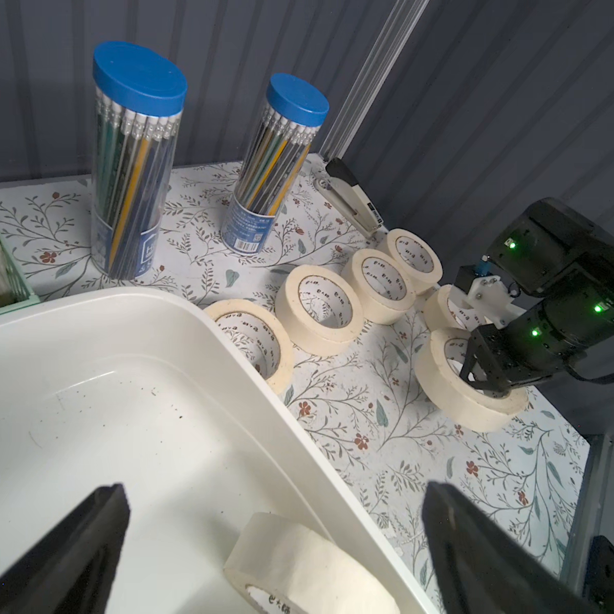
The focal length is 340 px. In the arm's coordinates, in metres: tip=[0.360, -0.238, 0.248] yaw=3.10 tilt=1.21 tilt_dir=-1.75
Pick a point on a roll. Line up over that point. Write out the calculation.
Roll: pixel (252, 327)
Where the gripper would land: (163, 578)
Offset right in the picture ≈ 0.055 m
Offset up in the picture ≈ 0.219 m
Picture right, in the arm's axes = (cos(yaw), sin(yaw)) = (cos(3.10), sin(3.10)) = (-0.999, 0.042)
Picture up, in the arm's axes = (-sin(yaw), cos(yaw)) = (-0.042, -0.999)
Move = offset right · picture right + offset up · picture up = 0.055 · (-0.999, 0.042) + 0.219 · (-0.042, -0.999) = (-0.064, -0.216) m
Target = tip + move = (0.360, -0.238) + (-0.064, -0.216) = (0.296, -0.454) m
Length of the move = √((-0.064)² + (-0.216)²) = 0.225 m
Lined up already (within 0.02 m)? 0.225 ≥ 0.02, so no
